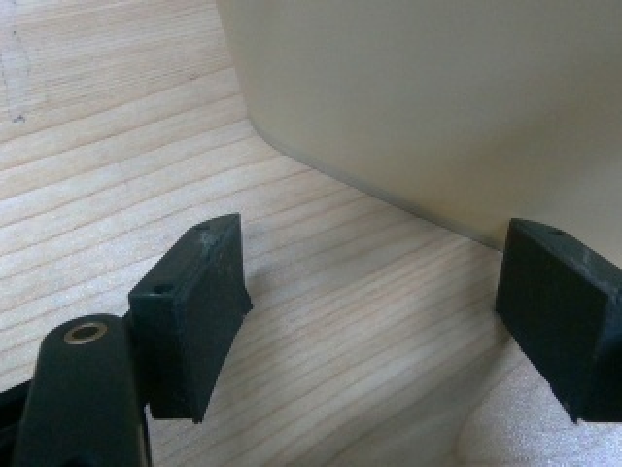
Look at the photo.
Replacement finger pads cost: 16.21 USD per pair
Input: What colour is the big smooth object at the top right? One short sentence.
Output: It's a cream or beige colour.
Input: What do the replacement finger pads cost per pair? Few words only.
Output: 16.21 USD per pair
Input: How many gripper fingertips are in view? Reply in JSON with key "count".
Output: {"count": 2}
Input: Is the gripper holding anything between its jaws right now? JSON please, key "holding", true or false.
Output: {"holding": false}
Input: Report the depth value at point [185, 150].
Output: 13.3 centimeters
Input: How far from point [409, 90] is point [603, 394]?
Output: 6.7 centimeters
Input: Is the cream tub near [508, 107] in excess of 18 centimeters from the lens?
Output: no
